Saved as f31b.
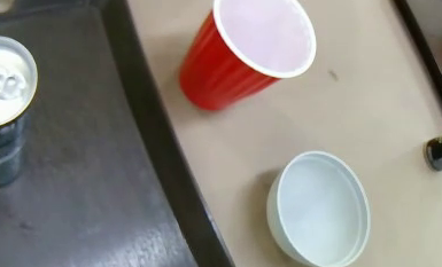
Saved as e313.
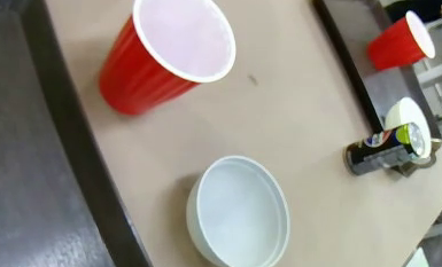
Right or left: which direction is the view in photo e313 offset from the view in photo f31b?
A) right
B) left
A
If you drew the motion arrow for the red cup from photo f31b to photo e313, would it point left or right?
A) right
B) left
B
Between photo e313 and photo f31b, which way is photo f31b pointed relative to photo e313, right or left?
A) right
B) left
B
